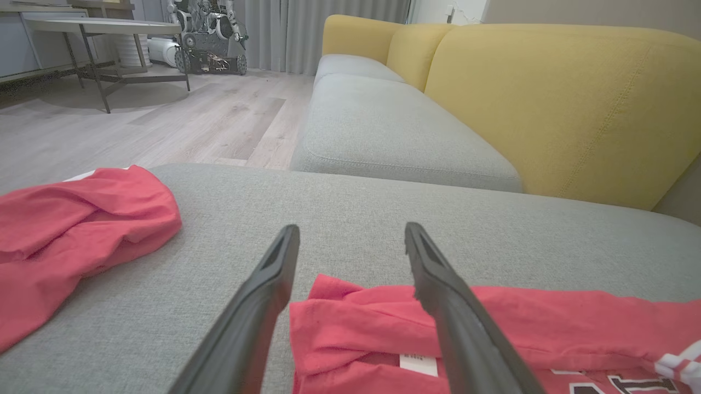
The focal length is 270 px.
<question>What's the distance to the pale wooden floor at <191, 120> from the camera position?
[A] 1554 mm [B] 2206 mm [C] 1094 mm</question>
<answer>[A] 1554 mm</answer>
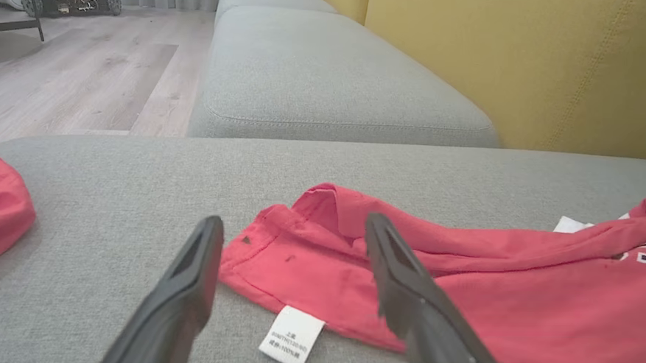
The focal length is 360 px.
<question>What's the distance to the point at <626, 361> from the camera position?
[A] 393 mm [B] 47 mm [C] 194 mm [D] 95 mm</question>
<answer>[C] 194 mm</answer>
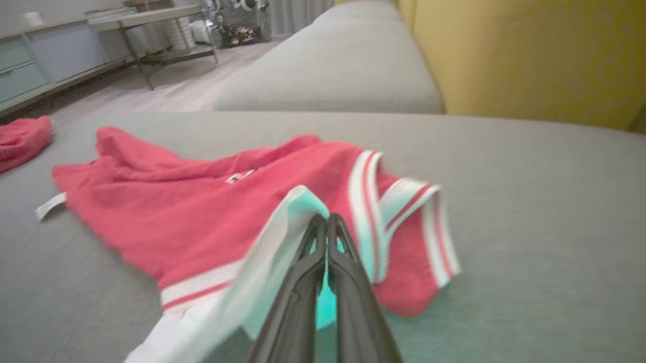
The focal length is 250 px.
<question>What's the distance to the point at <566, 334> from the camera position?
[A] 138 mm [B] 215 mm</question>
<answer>[A] 138 mm</answer>
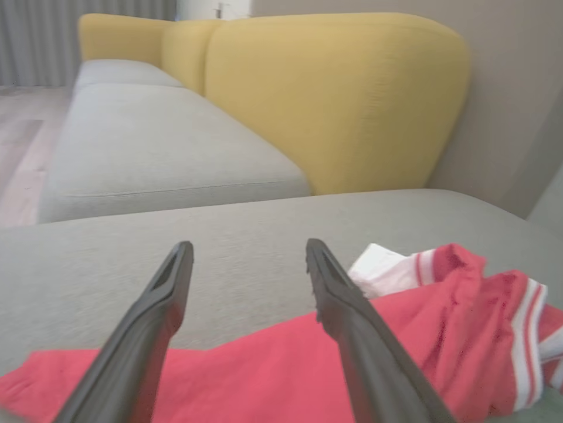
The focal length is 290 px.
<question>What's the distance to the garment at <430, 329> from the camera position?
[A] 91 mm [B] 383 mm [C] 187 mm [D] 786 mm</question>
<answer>[C] 187 mm</answer>
